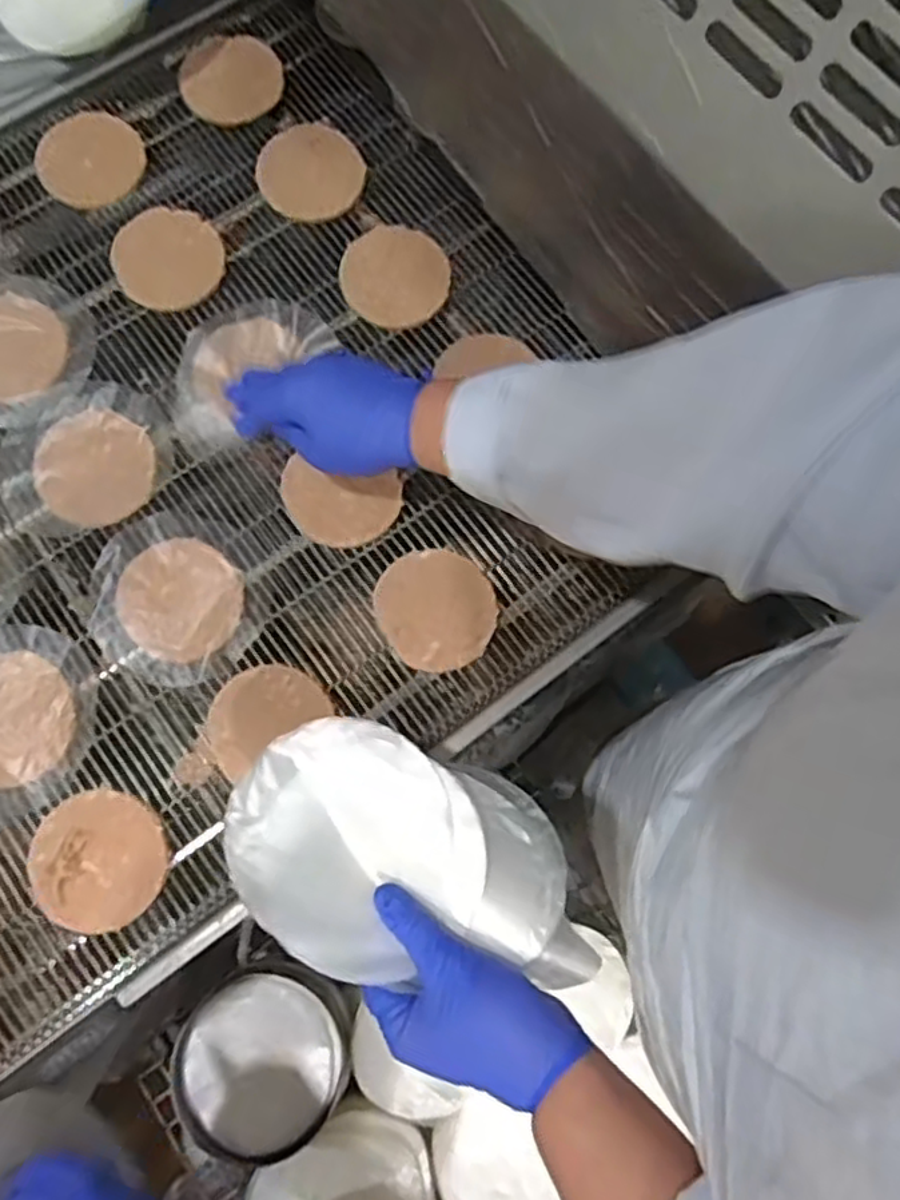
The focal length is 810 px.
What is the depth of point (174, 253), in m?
0.62
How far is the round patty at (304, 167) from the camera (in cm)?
64.5
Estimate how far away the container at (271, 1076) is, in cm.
72.3
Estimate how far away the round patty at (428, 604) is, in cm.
55.9
